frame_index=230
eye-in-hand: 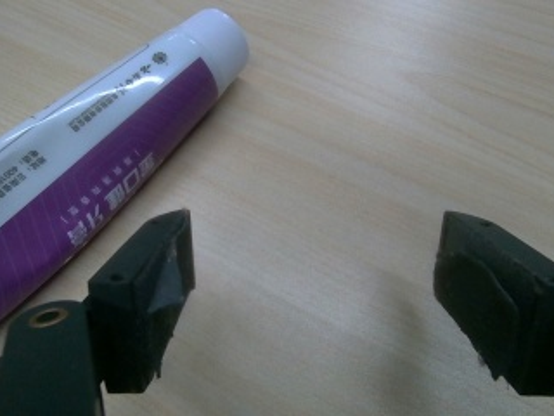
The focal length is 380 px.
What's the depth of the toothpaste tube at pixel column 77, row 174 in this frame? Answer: 113 mm, roughly.
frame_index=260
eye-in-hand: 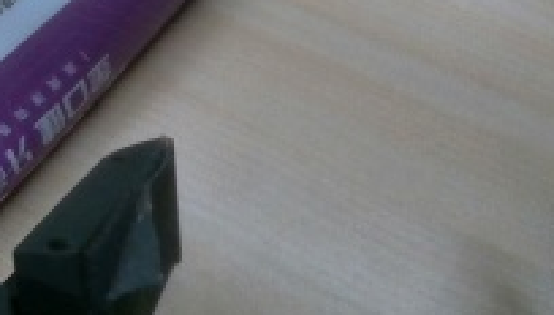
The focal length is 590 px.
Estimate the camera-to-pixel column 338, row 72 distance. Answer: Approximately 143 mm.
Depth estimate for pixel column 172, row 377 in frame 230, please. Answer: The camera is 107 mm from pixel column 172, row 377 in frame 230.
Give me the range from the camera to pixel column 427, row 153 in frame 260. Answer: About 132 mm.
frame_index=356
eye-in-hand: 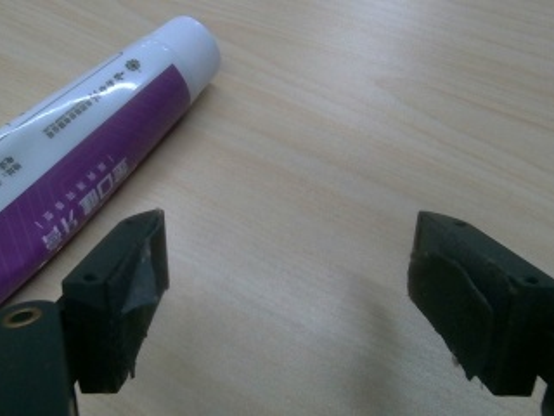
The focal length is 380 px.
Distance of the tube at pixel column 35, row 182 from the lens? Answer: Around 108 mm.
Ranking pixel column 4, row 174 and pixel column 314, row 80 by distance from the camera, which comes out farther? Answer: Pixel column 314, row 80, I'd say.
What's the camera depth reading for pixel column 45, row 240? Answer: Estimated at 111 mm.
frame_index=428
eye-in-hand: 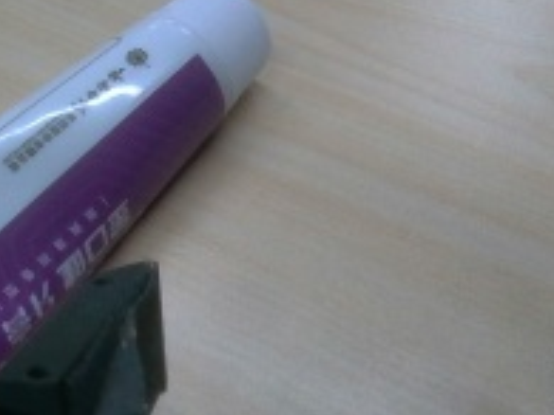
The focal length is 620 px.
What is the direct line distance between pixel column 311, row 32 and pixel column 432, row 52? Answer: Approximately 37 mm.
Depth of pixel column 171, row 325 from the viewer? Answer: It's about 136 mm away.
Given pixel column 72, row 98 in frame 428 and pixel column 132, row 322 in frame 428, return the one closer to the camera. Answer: Pixel column 132, row 322 in frame 428 sits closer.
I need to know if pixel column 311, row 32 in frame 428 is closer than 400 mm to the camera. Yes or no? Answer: Yes.
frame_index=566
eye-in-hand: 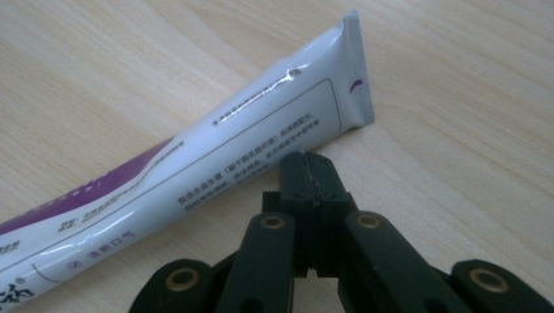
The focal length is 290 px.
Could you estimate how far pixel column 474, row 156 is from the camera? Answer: Roughly 124 mm from the viewpoint.
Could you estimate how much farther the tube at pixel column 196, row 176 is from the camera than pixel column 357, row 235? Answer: The tube at pixel column 196, row 176 is 38 mm farther back.
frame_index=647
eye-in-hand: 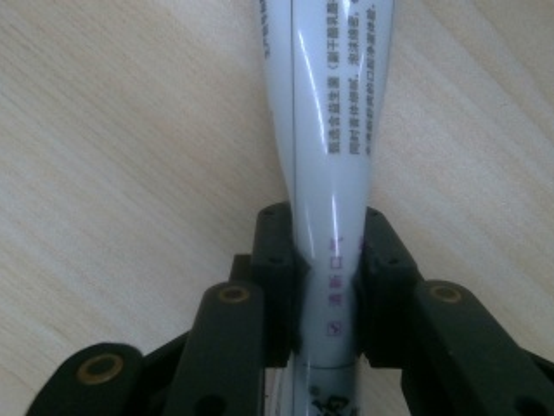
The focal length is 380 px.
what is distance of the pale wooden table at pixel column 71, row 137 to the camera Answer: Its depth is about 112 mm.
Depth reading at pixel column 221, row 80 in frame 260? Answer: Depth: 143 mm.
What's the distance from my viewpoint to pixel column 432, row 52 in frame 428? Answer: It's roughly 182 mm from the lens.
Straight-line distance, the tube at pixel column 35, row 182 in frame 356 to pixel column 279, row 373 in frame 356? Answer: About 92 mm.
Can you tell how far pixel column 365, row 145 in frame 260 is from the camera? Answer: I'd say 134 mm.
